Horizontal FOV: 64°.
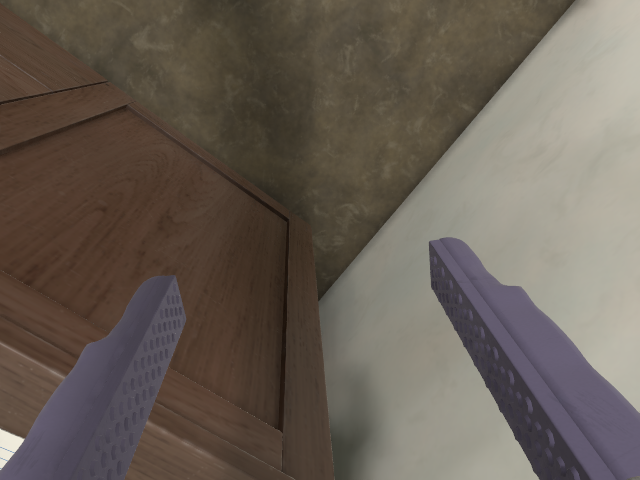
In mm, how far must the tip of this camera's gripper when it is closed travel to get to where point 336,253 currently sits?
977

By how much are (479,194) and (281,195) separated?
42.4cm

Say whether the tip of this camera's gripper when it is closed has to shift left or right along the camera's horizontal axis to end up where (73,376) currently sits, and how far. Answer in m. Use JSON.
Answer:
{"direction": "left", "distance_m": 0.050}

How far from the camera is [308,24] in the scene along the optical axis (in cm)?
97.4

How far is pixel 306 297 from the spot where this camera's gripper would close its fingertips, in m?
0.554

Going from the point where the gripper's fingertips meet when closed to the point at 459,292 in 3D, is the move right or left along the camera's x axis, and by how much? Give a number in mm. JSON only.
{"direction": "right", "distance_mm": 41}

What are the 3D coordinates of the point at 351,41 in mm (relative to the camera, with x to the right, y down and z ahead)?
(60, -381, 989)

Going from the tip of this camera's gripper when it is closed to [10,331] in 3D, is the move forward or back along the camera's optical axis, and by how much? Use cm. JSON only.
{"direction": "forward", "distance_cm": 15.3}

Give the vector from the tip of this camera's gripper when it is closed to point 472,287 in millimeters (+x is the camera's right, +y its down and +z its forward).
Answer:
(44, -1, -36)

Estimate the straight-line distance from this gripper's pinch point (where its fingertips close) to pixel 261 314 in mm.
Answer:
450

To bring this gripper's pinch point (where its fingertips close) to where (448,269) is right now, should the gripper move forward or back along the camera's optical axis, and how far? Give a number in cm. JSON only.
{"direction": "back", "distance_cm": 2.4}

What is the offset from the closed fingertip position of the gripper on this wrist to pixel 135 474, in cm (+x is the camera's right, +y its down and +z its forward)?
(-12.0, 14.6, 18.1)

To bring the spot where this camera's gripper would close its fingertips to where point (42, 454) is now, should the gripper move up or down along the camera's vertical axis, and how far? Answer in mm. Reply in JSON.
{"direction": "down", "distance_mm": 25}

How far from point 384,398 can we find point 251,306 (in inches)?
9.75

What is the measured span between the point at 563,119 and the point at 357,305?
0.474 m

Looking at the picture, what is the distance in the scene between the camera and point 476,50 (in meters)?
1.005

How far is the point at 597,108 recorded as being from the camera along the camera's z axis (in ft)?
2.304

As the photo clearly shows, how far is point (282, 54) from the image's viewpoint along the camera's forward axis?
3.252 ft

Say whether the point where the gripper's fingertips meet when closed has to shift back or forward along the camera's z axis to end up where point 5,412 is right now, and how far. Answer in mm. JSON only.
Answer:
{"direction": "forward", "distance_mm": 159}

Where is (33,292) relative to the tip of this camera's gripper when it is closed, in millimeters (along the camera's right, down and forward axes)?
(-206, 25, 211)
